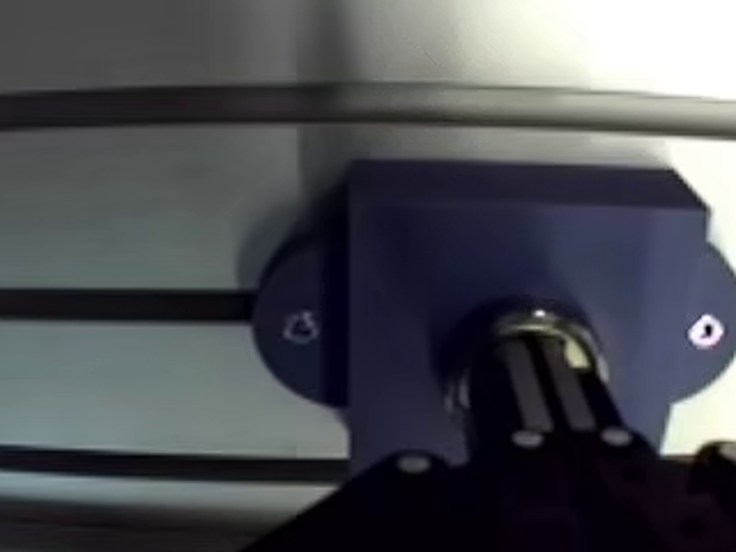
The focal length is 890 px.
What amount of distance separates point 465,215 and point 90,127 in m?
0.09

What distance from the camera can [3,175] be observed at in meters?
0.20

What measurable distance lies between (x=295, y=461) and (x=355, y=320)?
0.235 ft

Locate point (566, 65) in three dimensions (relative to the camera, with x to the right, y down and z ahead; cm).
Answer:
(4.3, -4.5, 18.4)

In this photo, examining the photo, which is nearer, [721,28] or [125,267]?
[721,28]

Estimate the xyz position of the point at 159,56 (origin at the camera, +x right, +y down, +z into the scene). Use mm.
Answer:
(-45, -47, 183)

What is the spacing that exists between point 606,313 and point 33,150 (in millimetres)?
133

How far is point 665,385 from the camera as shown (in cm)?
19.1

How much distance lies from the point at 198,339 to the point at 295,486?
5.2 cm

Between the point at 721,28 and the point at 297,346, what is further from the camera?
the point at 297,346

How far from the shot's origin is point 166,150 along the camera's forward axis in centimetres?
19.3

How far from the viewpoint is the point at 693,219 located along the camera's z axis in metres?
0.17

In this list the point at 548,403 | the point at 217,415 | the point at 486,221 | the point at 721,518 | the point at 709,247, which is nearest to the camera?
the point at 721,518

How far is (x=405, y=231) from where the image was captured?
6.87 inches

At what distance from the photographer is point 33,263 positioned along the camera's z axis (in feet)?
0.67

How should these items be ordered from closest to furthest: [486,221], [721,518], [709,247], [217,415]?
[721,518]
[486,221]
[709,247]
[217,415]

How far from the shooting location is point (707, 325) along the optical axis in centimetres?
20.3

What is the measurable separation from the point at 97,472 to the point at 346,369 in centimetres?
8.6

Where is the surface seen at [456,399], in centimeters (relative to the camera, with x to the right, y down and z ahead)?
(1.8, 2.6, 18.2)

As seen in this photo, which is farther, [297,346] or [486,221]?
[297,346]

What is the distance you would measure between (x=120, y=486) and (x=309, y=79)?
0.418 ft

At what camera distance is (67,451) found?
0.783 feet

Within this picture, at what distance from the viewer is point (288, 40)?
0.597 ft
